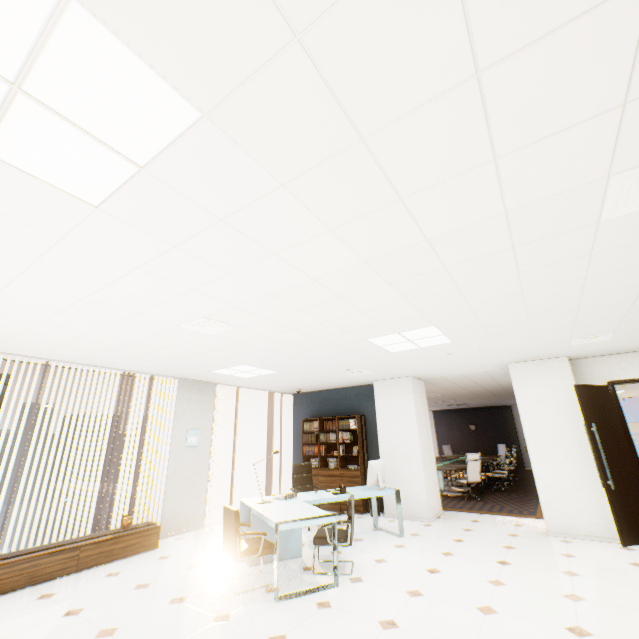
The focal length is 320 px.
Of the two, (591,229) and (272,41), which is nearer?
(272,41)

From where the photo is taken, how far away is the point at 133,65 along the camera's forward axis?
1.18 metres

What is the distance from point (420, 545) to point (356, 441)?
3.24 m

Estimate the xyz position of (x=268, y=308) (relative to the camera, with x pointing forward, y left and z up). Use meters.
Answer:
(3.40, 0.55, 0.12)

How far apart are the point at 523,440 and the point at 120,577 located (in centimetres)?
1766

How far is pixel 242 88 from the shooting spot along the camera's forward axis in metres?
1.27

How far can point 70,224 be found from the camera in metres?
2.02

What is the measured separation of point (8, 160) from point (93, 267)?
41.7 inches

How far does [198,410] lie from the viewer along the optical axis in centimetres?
718

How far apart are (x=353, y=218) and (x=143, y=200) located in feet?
4.11

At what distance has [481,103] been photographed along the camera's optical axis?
136 cm

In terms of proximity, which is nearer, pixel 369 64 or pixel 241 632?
pixel 369 64

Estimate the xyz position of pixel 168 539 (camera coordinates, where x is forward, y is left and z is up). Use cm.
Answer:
(593, 281, -409)

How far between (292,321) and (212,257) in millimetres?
1564

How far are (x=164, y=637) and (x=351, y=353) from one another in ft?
12.9

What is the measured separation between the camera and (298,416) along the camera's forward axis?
9.64m

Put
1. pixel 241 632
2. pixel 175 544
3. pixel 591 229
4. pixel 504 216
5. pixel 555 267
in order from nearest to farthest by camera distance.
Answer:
pixel 504 216
pixel 591 229
pixel 555 267
pixel 241 632
pixel 175 544

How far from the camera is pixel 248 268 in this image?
2600 mm

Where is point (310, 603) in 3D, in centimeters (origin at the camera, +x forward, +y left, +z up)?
(349, 10, -310)

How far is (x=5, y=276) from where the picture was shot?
2611 millimetres

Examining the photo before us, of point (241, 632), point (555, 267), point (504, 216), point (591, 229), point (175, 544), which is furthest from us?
point (175, 544)

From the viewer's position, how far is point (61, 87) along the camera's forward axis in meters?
1.25

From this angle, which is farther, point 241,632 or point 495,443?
point 495,443
